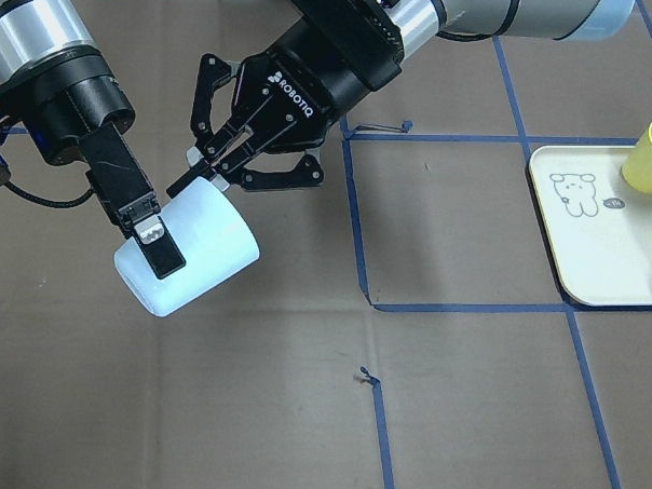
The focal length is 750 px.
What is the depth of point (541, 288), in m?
0.888
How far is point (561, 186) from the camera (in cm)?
95.4
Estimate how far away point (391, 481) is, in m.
0.771
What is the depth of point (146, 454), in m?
0.772
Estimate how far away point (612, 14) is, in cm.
63.7
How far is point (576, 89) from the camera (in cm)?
104.3
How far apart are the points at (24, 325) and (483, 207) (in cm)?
57.2
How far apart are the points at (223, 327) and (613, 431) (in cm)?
43.3
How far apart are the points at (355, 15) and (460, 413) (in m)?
0.518
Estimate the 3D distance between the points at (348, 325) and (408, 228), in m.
0.151
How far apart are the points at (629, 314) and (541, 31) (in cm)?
40.8
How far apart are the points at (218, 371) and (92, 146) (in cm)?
41.7
